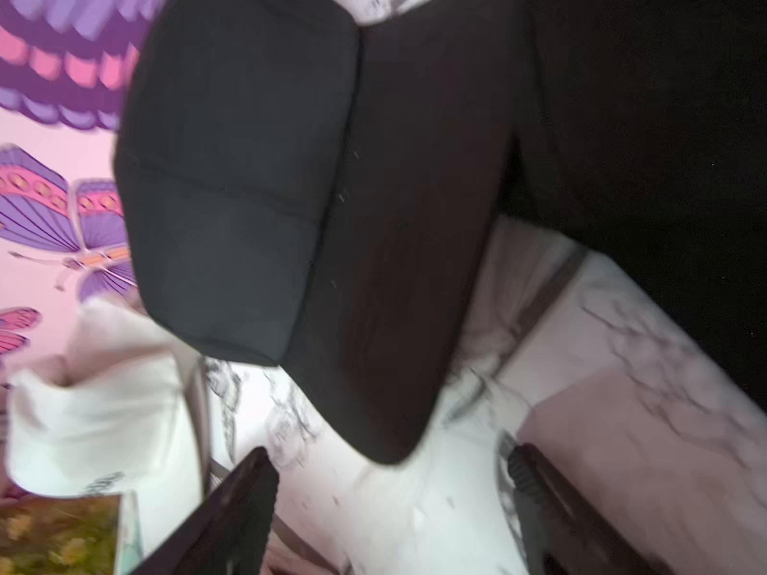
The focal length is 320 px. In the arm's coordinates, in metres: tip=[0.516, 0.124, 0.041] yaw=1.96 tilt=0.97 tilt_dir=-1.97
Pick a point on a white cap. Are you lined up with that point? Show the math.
White cap: at (100, 420)
Where the gripper would land if lowered vertically: (453, 444)
Error right in the image: about -0.251 m
Error up in the image: about -0.020 m, after correcting for the viewing angle (in raw pixels, the point is above the landing spot)
Image right, in the arm's axes = (cos(yaw), sin(yaw)) = (cos(1.96), sin(1.96)) = (-0.379, 0.925)
Image up, in the arm's axes = (-sin(yaw), cos(yaw)) = (-0.925, -0.379)
Move = error right * image right + error up * image up = -0.251 * (-0.379, 0.925) + (-0.020) * (-0.925, -0.379) = (0.114, -0.225) m
New position = tip + move = (0.516, 0.124) + (0.114, -0.225) = (0.630, -0.101) m
Distance to move = sqrt(0.114^2 + (-0.225)^2) = 0.252 m
Lined up (within 0.02 m)? 0.252 >= 0.02, so no
